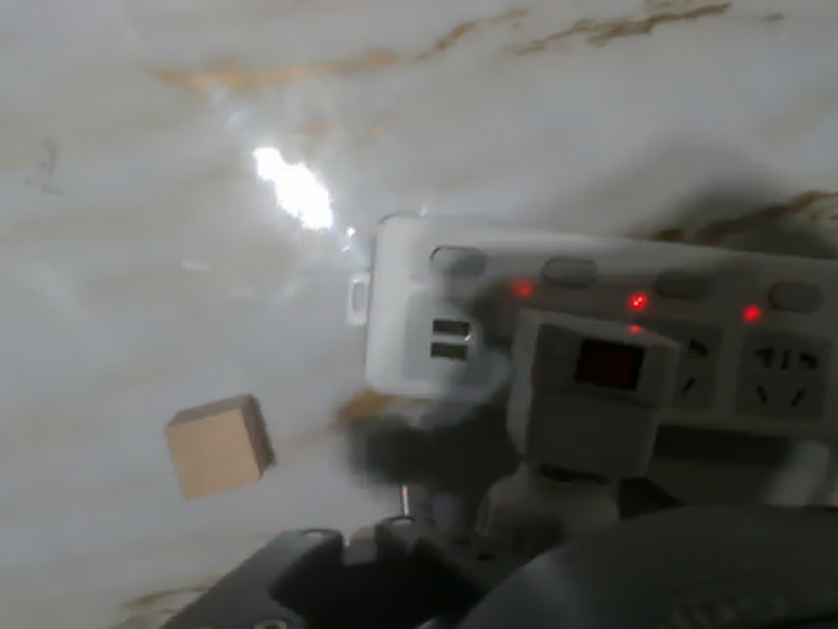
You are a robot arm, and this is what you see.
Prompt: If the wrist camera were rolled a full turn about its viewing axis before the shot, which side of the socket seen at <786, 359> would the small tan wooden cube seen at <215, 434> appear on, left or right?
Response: left

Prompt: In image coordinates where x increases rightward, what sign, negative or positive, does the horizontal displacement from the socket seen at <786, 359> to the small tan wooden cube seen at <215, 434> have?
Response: negative

